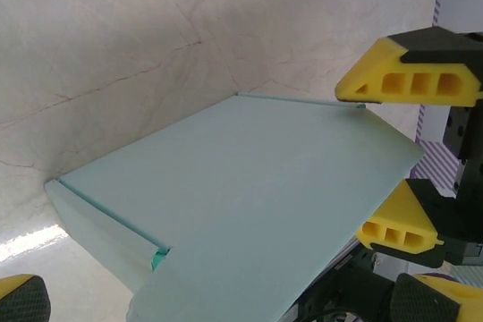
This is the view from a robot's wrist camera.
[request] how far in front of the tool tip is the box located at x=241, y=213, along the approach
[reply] The box located at x=241, y=213: 4 cm.
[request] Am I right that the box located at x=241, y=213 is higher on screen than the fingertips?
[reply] Yes.
